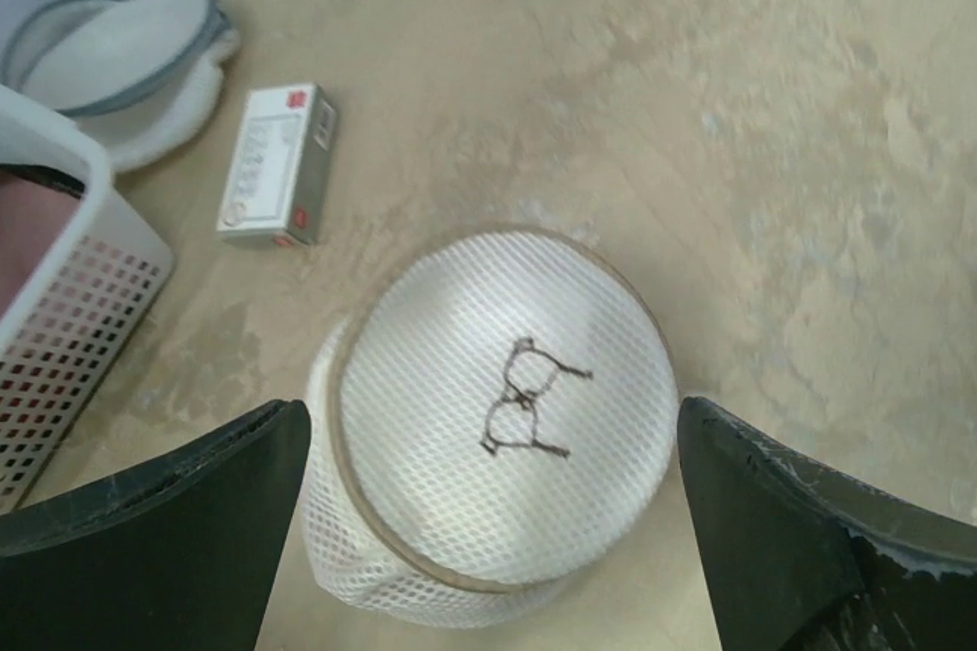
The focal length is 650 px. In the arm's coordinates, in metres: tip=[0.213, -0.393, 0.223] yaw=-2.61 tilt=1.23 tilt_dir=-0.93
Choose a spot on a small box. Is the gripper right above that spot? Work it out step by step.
Small box: pixel (276, 184)
Going straight down, the gripper lands at: (602, 478)
Gap right in the image ≈ -0.210 m
Gap up in the image ≈ 0.195 m
Image right, in the arm's axes = (cos(yaw), sin(yaw)) = (cos(-2.61), sin(-2.61)) = (-0.862, -0.507)
Image up, in the arm's axes = (-sin(yaw), cos(yaw)) = (0.507, -0.862)
Move = gap right * image right + gap up * image up = -0.210 * (-0.862, -0.507) + 0.195 * (0.507, -0.862) = (0.280, -0.062) m
Goal = tip + move = (0.213, -0.393) + (0.280, -0.062) = (0.493, -0.455) m
Length of the move = sqrt(0.280^2 + (-0.062)^2) = 0.287 m
Lined up (within 0.02 m)? 0.287 >= 0.02, so no
